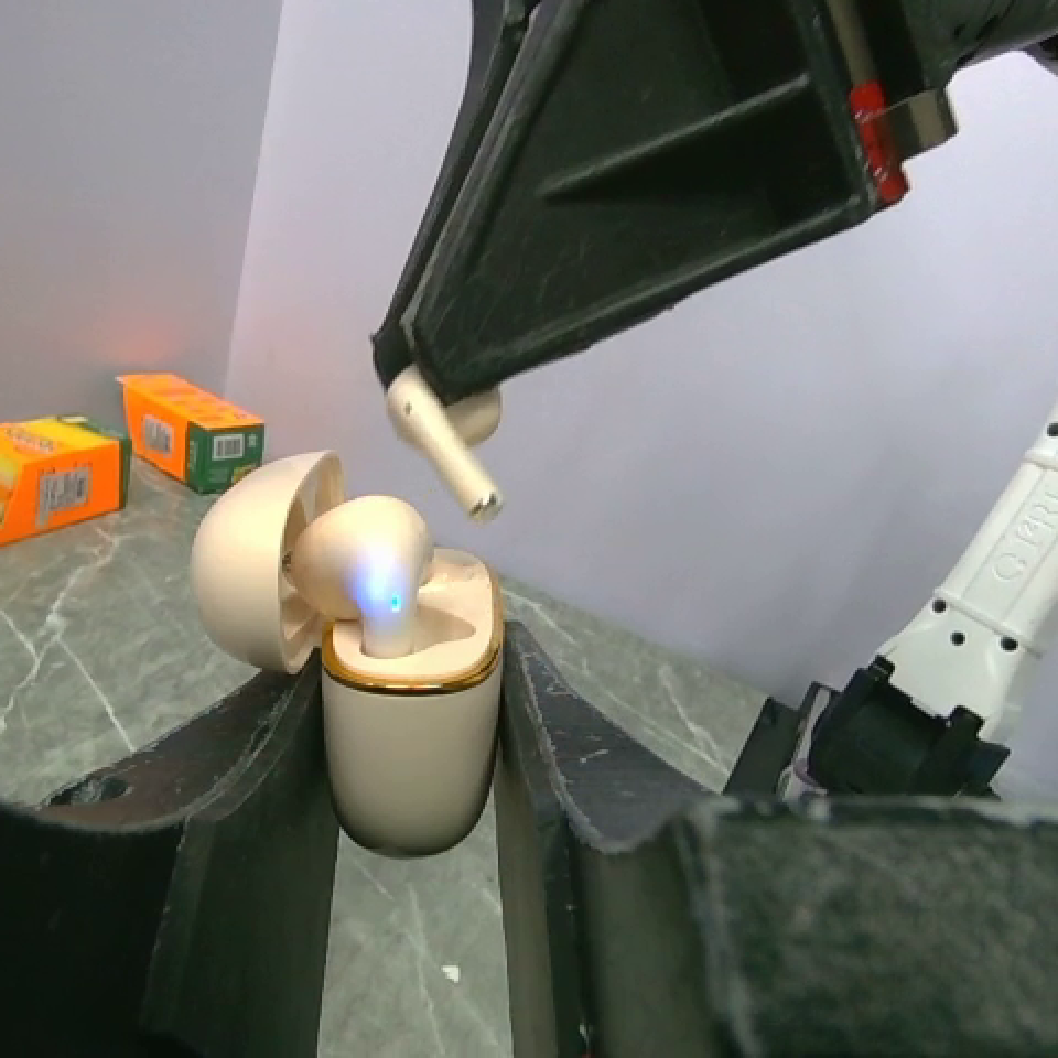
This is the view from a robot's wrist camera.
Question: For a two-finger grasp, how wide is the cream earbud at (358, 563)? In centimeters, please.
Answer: 1.7 cm.

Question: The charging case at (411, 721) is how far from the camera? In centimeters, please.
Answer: 10.0 cm.

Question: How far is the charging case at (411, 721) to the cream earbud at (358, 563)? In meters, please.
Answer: 0.019 m.

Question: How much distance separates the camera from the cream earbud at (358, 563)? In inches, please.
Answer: 4.0 in.

